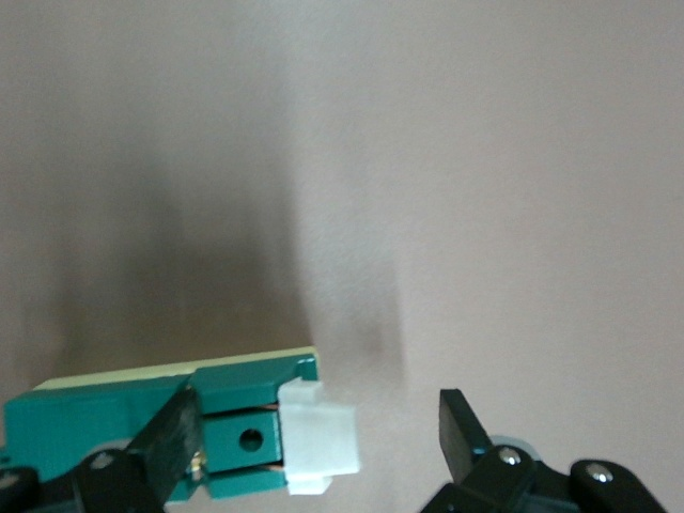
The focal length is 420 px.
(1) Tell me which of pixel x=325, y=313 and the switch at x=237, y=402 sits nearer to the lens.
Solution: the switch at x=237, y=402
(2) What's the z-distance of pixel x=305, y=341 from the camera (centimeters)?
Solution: approximately 20.1 cm
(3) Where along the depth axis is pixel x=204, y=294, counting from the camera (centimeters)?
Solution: approximately 19.3 cm
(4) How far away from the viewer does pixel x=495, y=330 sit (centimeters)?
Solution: approximately 21.8 cm
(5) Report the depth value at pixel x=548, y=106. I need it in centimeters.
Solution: approximately 22.5 cm
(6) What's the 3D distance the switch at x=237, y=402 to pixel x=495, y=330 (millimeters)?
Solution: approximately 137 mm
